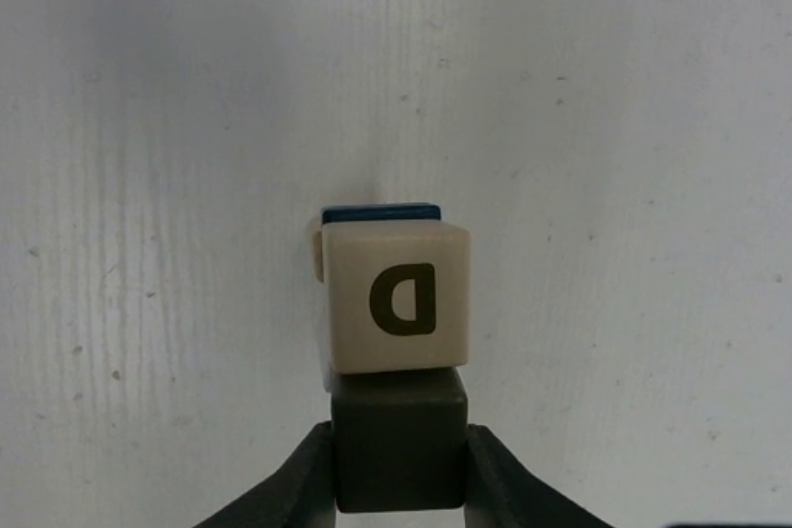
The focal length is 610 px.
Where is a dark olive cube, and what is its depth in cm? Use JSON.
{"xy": [396, 421], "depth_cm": 12.8}
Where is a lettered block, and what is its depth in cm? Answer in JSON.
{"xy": [396, 275], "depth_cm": 12.9}
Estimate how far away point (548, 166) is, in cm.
22.7
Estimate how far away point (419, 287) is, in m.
0.130
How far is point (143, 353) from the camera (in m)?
0.219
